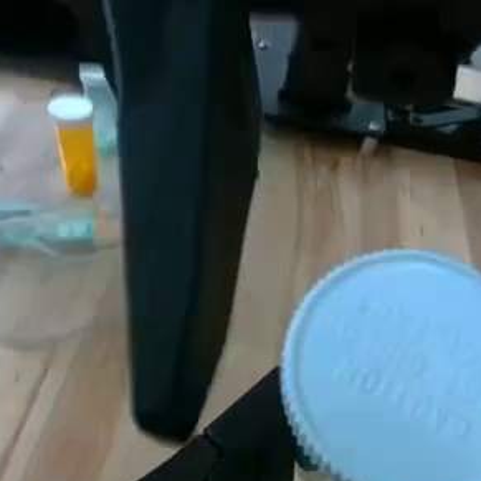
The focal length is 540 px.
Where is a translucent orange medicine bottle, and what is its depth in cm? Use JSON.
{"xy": [70, 108], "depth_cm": 33.3}
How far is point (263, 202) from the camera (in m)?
0.404
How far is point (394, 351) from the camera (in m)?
0.063
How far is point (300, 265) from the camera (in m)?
0.371
